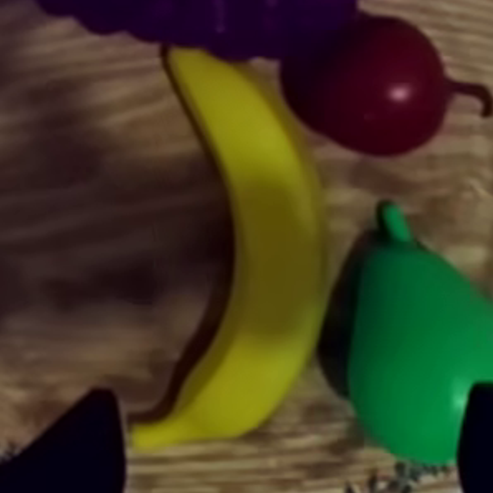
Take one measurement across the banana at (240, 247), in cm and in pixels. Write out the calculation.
Real span: about 13.2 cm
Opposite edges: (222, 437), (257, 76)
Span in pixels = sqrt((257 - 222)^2 + (437 - 76)^2) = 363 px
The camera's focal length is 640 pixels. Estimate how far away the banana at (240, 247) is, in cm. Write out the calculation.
Depth = focal length * real span / span in pixels = 640 * 13.2 / 363 = 23.3 cm
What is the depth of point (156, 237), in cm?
24.1
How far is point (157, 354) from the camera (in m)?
0.253
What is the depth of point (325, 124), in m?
0.213
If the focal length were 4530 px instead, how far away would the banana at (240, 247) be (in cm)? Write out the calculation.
Depth = focal length * real span / span in pixels = 4530 * 13.2 / 363 = 164.7 cm
